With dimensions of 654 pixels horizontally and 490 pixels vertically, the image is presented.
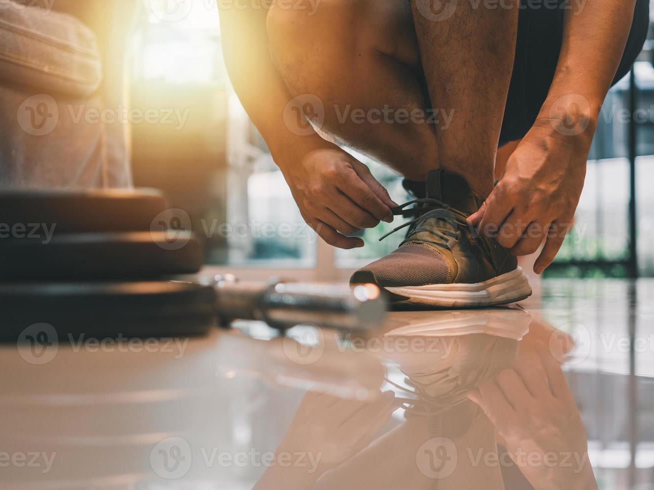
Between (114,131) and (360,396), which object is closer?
(360,396)

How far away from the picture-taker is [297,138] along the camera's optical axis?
1.07 metres

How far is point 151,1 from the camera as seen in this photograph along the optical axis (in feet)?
10.8

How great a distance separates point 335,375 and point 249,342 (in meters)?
0.24

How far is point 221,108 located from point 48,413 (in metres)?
3.43

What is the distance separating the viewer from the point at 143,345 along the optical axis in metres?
0.66

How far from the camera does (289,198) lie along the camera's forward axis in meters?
3.68

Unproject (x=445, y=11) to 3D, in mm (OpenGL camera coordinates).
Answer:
(194, 382, -935)

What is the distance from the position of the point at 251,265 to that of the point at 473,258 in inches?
106

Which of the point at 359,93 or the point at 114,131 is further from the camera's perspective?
the point at 114,131

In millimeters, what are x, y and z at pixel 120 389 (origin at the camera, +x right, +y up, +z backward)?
(-155, -108, -433)

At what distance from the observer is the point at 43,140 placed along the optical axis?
141 cm

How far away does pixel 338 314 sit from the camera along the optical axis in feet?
1.97

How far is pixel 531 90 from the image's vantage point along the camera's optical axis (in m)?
1.18

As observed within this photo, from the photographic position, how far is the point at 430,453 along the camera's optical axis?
10.9 inches

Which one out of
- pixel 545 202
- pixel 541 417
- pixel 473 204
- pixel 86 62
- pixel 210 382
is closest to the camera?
pixel 541 417

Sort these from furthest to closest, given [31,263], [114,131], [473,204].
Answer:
[114,131]
[473,204]
[31,263]

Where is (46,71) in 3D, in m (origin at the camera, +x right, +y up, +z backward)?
(-0.66, 0.41, -1.36)

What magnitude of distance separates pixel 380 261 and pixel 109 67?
4.29 ft

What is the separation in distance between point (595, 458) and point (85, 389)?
353 mm

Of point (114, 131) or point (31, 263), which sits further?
point (114, 131)

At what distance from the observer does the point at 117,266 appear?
0.66 m

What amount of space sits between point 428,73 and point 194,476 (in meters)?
0.89
